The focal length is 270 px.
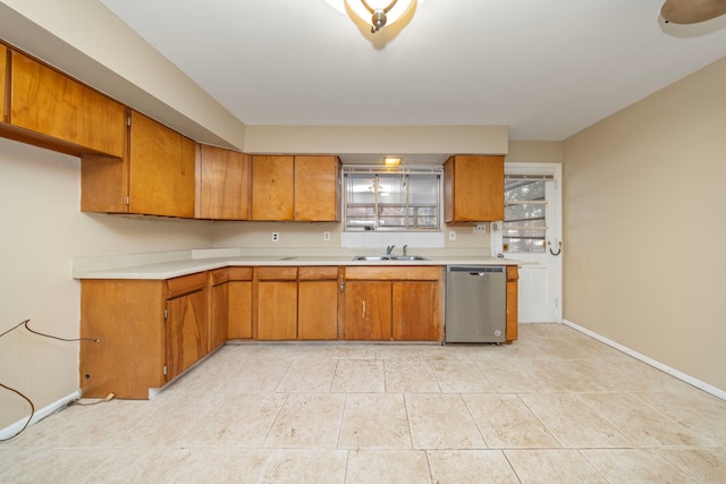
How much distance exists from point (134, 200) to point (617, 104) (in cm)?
428

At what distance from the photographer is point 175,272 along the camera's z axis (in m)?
2.06

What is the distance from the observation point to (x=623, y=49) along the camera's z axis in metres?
1.85

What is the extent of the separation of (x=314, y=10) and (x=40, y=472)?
2757mm

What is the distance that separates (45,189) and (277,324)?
1978mm

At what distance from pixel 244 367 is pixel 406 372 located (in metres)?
1.42

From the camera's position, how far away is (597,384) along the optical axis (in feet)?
6.97

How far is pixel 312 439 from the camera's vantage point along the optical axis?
1.57 m

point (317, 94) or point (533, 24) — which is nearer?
point (533, 24)

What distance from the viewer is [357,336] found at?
2867 millimetres

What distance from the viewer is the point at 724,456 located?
1.45 meters

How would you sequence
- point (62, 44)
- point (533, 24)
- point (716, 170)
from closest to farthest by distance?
point (62, 44) < point (533, 24) < point (716, 170)

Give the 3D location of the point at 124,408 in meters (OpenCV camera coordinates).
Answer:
(-1.60, 1.12, 1.85)

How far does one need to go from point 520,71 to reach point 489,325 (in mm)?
2276

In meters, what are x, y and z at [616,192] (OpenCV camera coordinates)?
(2.57, -0.51, 2.79)

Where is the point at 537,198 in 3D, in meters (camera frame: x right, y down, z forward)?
(2.29, -0.57, 3.61)

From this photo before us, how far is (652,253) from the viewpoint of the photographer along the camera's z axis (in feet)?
7.98

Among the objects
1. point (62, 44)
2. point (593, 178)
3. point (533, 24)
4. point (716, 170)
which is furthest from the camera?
point (593, 178)

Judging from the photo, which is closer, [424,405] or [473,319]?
[424,405]

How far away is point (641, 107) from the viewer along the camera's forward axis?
8.25 feet

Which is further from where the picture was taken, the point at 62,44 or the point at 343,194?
the point at 343,194

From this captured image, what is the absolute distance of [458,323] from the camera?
9.30ft

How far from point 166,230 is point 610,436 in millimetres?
3752
